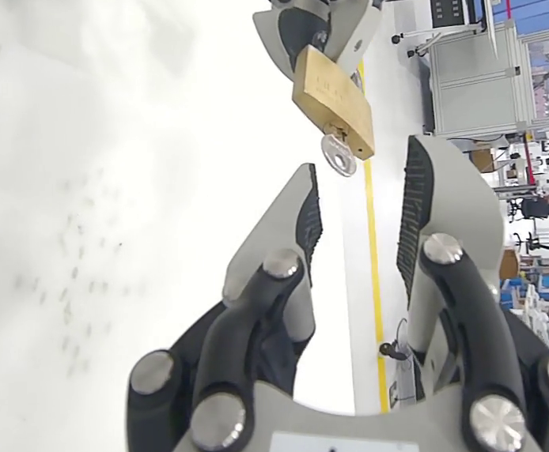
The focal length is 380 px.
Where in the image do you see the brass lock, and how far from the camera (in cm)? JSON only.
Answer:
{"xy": [329, 98], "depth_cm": 14.4}

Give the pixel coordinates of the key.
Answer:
(339, 156)

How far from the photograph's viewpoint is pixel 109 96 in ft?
1.018

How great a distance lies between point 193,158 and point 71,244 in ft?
0.417

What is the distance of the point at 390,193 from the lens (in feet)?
8.515

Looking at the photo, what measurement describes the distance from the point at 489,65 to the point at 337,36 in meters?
3.480

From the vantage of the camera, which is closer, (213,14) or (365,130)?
(365,130)

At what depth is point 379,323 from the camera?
2374 mm

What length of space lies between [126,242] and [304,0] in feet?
0.782

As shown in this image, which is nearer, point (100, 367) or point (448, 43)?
point (100, 367)

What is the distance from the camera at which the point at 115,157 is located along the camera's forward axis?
316 mm

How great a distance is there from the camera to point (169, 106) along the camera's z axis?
1.152 ft

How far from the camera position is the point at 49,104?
280 millimetres

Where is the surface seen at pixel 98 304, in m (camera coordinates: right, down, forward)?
(-0.127, 0.057, 0.309)

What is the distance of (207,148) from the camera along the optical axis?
15.12 inches

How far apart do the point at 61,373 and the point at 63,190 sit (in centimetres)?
12.5

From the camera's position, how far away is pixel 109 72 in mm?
310

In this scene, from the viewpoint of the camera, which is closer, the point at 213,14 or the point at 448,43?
the point at 213,14

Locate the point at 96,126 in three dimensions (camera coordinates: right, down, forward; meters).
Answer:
(-0.135, -0.077, 0.304)
